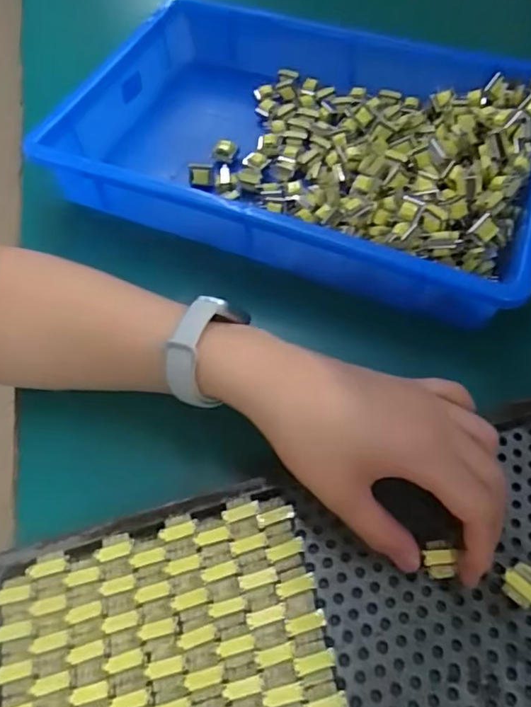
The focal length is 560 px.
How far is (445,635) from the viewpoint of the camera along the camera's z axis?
30.1cm

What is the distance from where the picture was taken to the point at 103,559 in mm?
310

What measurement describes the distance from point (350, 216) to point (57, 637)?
29.8cm

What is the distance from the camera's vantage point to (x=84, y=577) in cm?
30.7

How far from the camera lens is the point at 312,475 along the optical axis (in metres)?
0.295

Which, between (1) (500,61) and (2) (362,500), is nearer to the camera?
(2) (362,500)

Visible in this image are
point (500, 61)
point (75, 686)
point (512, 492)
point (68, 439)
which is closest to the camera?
point (75, 686)

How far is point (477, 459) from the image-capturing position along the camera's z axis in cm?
28.8

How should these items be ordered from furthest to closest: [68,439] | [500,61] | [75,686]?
[500,61] → [68,439] → [75,686]

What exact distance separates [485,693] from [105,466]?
238 millimetres

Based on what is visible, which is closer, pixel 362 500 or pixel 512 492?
pixel 362 500

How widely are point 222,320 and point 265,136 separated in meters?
0.220

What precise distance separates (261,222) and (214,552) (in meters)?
0.198

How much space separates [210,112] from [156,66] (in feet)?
0.214

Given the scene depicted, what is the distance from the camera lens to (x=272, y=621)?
11.58 inches

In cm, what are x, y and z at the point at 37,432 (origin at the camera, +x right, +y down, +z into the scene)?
(-14.4, 4.8, 36.9)

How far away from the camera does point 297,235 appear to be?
1.177 ft

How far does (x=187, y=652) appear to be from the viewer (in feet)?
0.952

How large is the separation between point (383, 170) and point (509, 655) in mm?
306

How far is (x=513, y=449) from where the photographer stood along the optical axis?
340mm

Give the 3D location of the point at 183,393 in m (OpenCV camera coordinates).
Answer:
(-0.045, 0.020, 0.318)

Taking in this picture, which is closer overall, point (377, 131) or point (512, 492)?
point (512, 492)

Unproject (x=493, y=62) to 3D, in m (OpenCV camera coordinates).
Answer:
(0.182, -0.232, 0.419)
